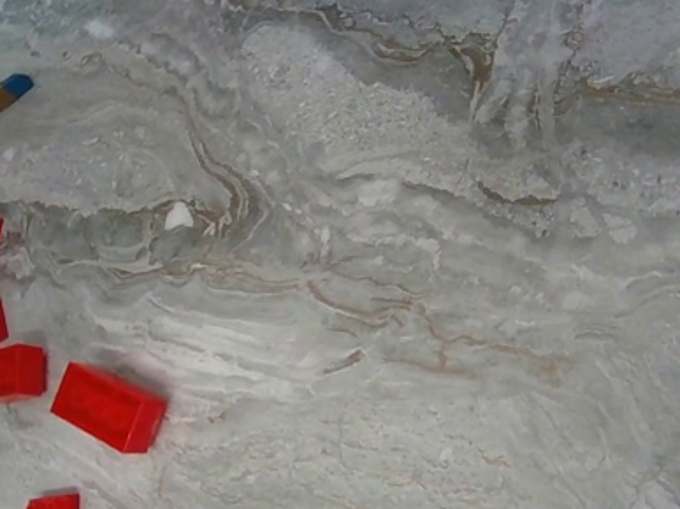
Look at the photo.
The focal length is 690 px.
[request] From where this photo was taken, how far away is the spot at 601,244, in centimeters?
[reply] About 30.9 cm.
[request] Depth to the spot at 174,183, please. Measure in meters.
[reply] About 0.436 m.
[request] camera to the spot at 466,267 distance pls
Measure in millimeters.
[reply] About 335 mm.
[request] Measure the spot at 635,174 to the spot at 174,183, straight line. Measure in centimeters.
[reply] About 27.0 cm.
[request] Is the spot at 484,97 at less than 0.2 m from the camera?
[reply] No.
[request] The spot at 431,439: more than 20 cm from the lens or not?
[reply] Yes.
